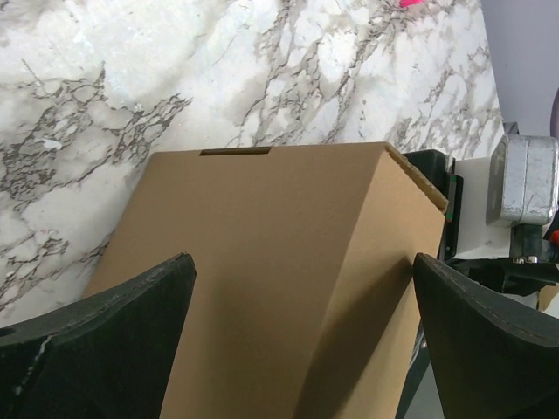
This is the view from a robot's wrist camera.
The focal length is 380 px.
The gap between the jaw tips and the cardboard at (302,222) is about 2 cm.
